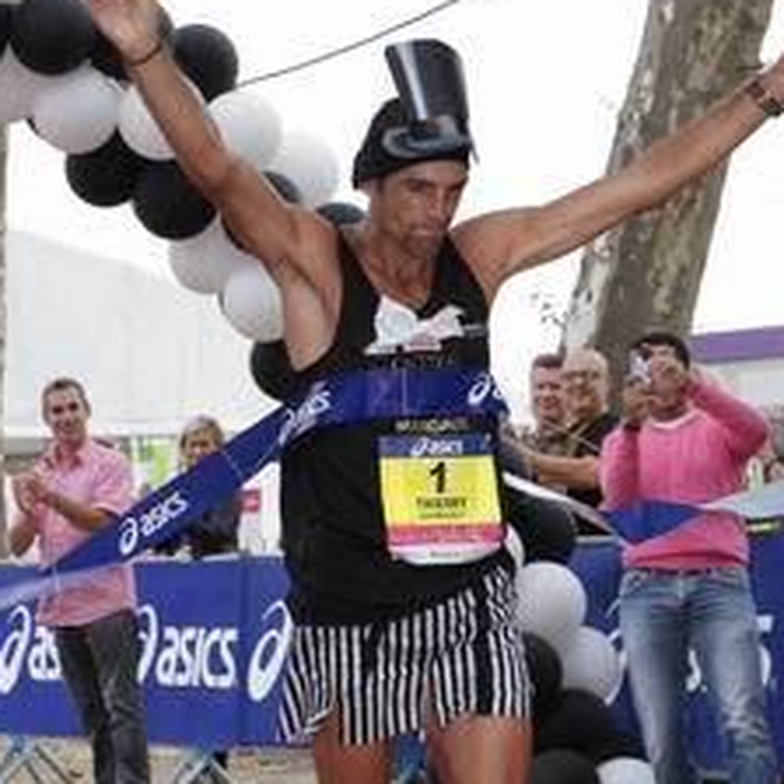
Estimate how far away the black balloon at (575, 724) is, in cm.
1334.4
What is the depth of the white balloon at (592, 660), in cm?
1353.1
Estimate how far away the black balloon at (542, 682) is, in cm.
1328.1
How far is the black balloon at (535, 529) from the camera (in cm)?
1329.7
